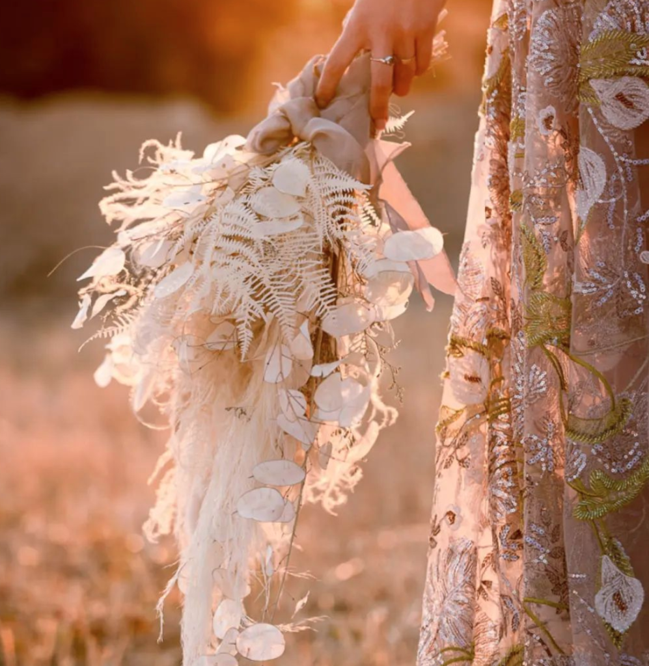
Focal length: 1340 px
1. How far is it from the satin ribbon seen at 351,151 over to the ribbon tail seen at 408,213? Give it in inches.
3.1
2. What's the range from the camera to the satin ribbon seen at 351,151? Give it in inches.
44.2
